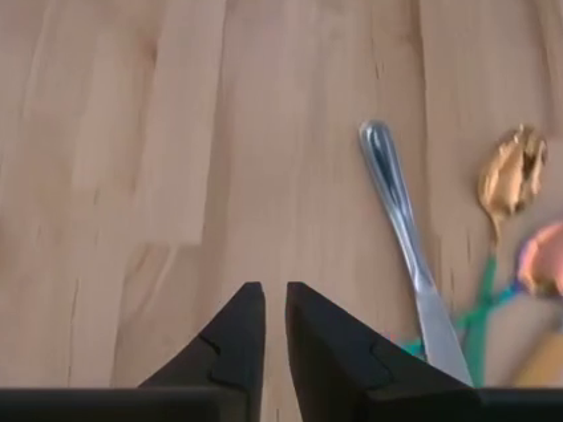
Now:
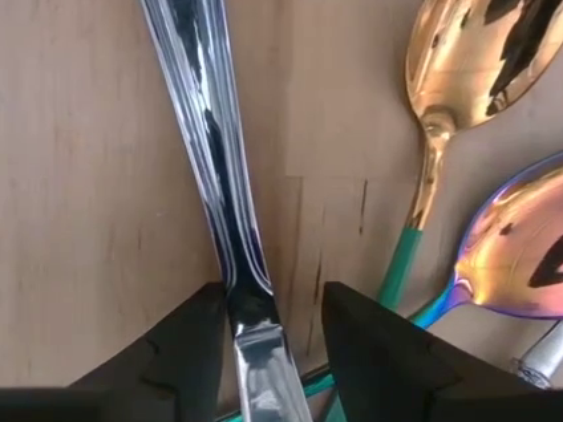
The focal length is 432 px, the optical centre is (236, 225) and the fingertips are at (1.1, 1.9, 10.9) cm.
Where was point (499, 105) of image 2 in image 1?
[521, 207]
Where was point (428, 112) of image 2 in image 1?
[492, 210]
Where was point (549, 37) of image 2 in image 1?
[532, 180]
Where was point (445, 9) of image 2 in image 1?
[491, 168]
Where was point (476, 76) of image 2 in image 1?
[508, 194]
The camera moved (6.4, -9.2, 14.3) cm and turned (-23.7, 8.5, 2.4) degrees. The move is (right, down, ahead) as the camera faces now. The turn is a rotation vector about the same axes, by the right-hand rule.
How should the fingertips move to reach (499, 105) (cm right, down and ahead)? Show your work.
Match in image 1: (521, 207)
Lens distortion: small
Corrected for the turn = (521, 207) rotated by (23.7, -8.5, -2.4) degrees = (457, 12)
Shift in y = 12 - 105 = -93 px
Pixels from centre = 12 - 225 = -213 px
Depth = (focal length · move down - pixels from centre · move ahead) / shift = (432 · (-9.2) - (-213) · 14.3) / (-93) = (-3974.4 - (-3045.9)) / (-93) = -928.5 / (-93) = 10.0 cm
Right of the camera = (x - centre x) · depth / focal length = (499 - 236) · 10.0 / 432 = 6.1 cm
Down from the camera = (y - centre y) · depth / focal length = (105 - 225) · 10.0 / 432 = -2.8 cm
Offset = (right, down, depth) - fingertips = (6.1, -2.8, 10.0) - (1.1, 1.9, 10.9) = (5.0, -4.7, -0.9) cm
Is that point where the fingertips would close? no
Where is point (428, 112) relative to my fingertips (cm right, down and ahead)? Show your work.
Match in image 1: (492, 210)
Lens distortion: small
Corrected for the turn = (492, 210) rotated by (23.7, -8.5, -2.4) degrees = (429, 15)
Shift in y = 15 - 112 = -97 px
Pixels from centre = 15 - 225 = -210 px
Depth = (focal length · move down - pixels from centre · move ahead) / shift = (432 · (-9.2) - (-210) · 14.3) / (-97) = (-3974.4 - (-3003)) / (-97) = -971.4 / (-97) = 10.0 cm
Right of the camera = (x - centre x) · depth / focal length = (428 - 236) · 10.0 / 432 = 4.4 cm
Down from the camera = (y - centre y) · depth / focal length = (112 - 225) · 10.0 / 432 = -2.6 cm
Offset = (right, down, depth) - fingertips = (4.4, -2.6, 10.0) - (1.1, 1.9, 10.9) = (3.3, -4.5, -0.9) cm
Is that point where the fingertips would close? no
